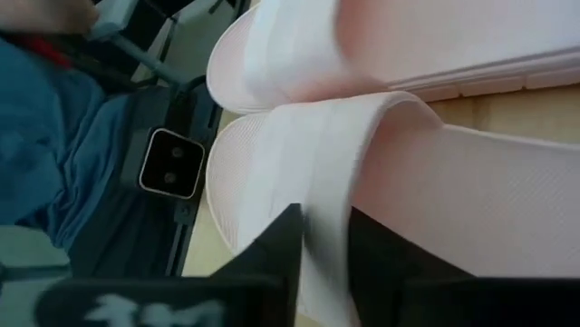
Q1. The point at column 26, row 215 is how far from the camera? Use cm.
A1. about 63.2 centimeters

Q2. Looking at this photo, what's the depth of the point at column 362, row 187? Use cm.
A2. about 13.5 centimeters

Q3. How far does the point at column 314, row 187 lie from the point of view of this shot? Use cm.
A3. about 9.9 centimeters

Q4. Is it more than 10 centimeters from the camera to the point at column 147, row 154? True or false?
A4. true

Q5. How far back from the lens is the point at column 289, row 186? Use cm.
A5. about 10.8 centimeters

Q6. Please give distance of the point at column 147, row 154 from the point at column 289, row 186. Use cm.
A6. about 12.5 centimeters

